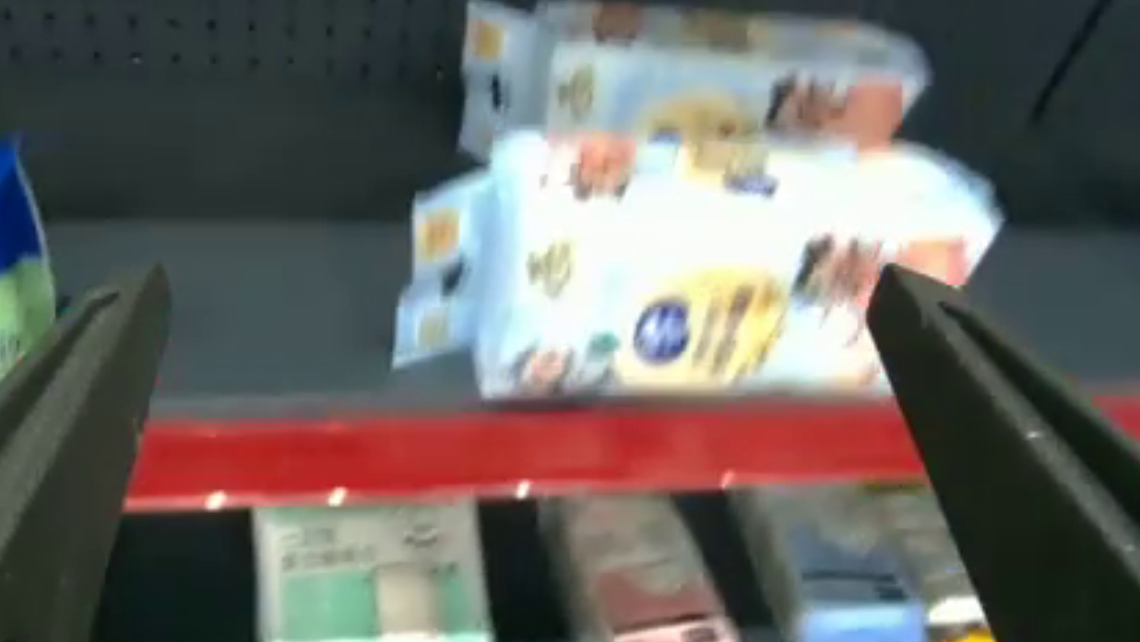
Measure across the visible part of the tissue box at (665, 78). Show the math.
Actual span ≈ 25.2 cm
Opposite edges: (466, 78), (928, 78)
Apparent span = 928 − 466 = 462 px
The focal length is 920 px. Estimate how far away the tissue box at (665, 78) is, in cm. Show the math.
Distance from the camera = focal length × actual span ÷ apparent span = 920 × 25.2 ÷ 462 = 50.2 cm
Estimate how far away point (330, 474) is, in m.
0.41
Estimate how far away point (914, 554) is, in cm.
85.1
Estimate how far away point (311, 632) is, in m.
0.67
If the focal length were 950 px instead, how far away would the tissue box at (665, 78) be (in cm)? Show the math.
Distance from the camera = focal length × actual span ÷ apparent span = 950 × 25.2 ÷ 462 = 51.8 cm
